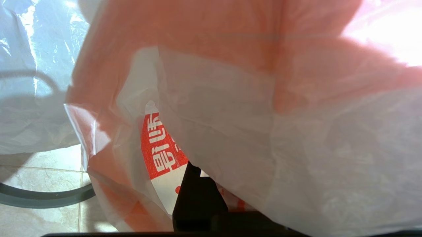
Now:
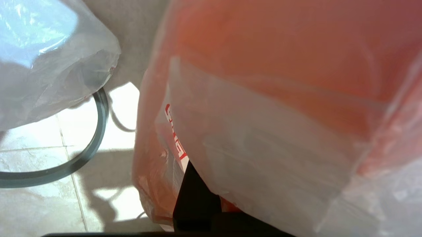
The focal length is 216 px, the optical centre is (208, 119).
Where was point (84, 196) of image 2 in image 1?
[84, 227]
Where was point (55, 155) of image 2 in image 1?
[70, 179]
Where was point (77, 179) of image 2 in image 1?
[83, 208]
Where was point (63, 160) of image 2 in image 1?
[76, 185]
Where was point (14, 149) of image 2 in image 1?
[33, 167]
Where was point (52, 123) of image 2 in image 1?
[77, 148]
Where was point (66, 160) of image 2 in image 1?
[78, 185]
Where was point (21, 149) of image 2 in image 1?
[40, 168]
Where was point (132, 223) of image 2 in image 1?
out of view
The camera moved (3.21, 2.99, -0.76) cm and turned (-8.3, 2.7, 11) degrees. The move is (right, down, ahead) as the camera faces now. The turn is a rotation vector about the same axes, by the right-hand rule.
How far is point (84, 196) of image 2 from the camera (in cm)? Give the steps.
Same point in image 1: (84, 227)
Lens distortion: small
Without the rotation = (84, 227) rotated by (8.3, -2.7, -11) degrees = (98, 214)
Parallax in y = 214 − 196 = 18 px
Pixels from centre = 214 − 119 = 95 px
Depth = (focal length × move down − pixels from centre × move ahead) ÷ parallax = (216 × 2.99 − 95 × (-0.76)) ÷ 18 = (645.84 − (-72.2)) ÷ 18 = 718.04 ÷ 18 = 39.9 cm
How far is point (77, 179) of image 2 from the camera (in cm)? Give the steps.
Same point in image 1: (83, 208)
Lens distortion: small
Without the rotation = (83, 208) rotated by (8.3, -2.7, -11) degrees = (92, 197)
Parallax in y = 197 − 179 = 18 px
Pixels from centre = 197 − 119 = 78 px
Depth = (focal length × move down − pixels from centre × move ahead) ÷ parallax = (216 × 2.99 − 78 × (-0.76)) ÷ 18 = (645.84 − (-59.28)) ÷ 18 = 705.12 ÷ 18 = 39.2 cm
